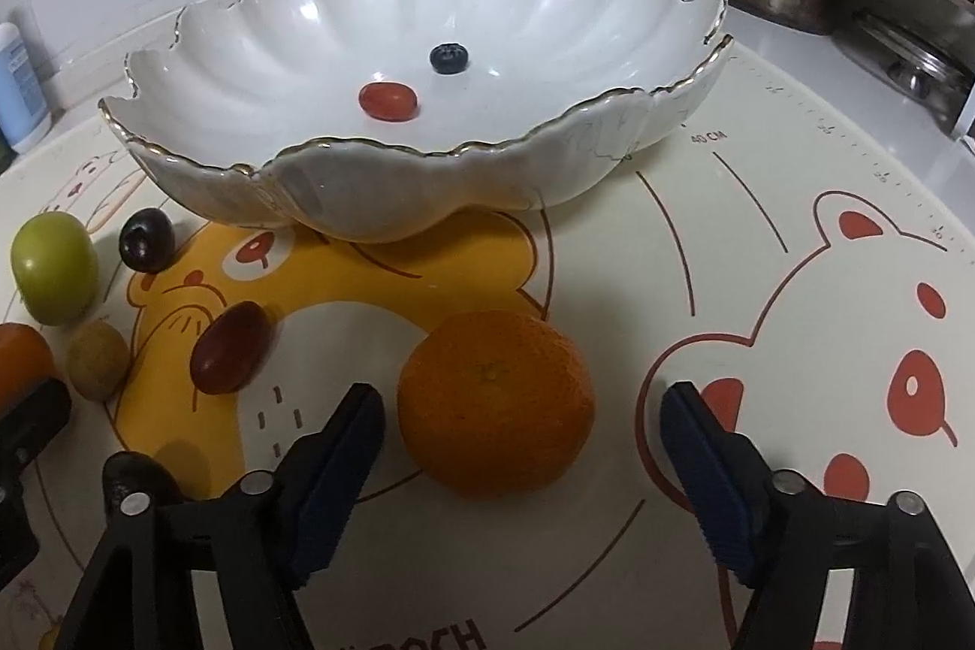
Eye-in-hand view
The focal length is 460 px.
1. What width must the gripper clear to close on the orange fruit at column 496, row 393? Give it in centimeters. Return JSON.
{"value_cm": 4.4}
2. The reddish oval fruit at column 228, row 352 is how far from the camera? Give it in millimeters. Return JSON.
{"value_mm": 116}
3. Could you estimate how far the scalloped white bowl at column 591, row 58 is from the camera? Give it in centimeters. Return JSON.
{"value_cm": 24.1}
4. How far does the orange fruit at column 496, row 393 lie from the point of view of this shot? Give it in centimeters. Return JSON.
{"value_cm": 9.3}
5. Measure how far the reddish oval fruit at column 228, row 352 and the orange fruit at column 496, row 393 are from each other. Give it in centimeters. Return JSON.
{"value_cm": 8.5}
